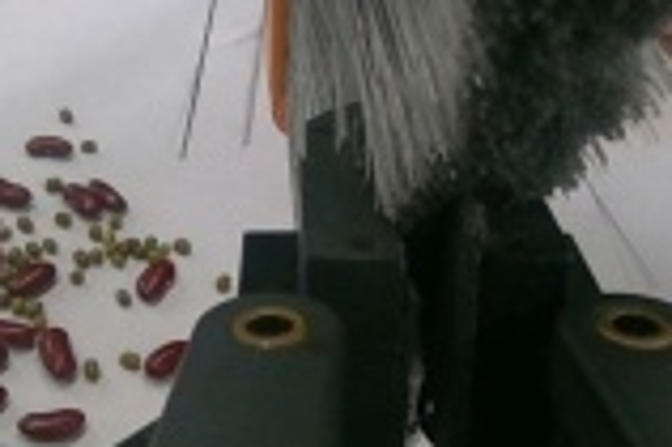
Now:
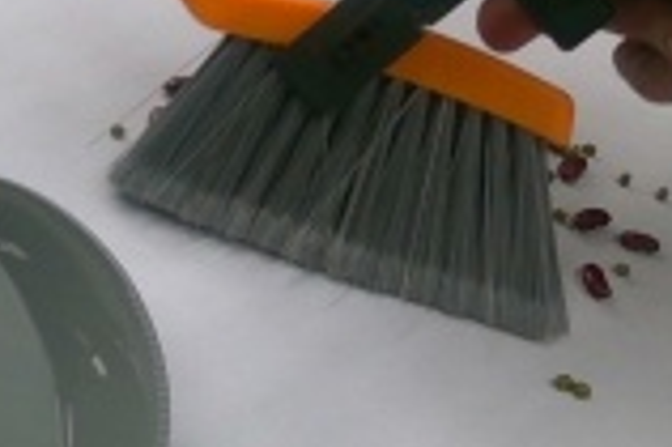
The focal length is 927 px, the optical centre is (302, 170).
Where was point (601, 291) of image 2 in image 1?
out of view
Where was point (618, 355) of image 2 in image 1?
out of view
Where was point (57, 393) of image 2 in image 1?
out of view
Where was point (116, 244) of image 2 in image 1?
out of view
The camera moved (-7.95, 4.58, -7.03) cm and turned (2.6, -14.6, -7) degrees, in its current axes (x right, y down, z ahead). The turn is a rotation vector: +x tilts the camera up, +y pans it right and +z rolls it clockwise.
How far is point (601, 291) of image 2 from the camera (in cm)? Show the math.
Same point in image 1: out of view, so can't triangulate
Depth ≈ 29.7 cm
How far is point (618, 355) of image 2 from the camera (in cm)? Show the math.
Same point in image 1: out of view, so can't triangulate
Depth ≈ 27.9 cm
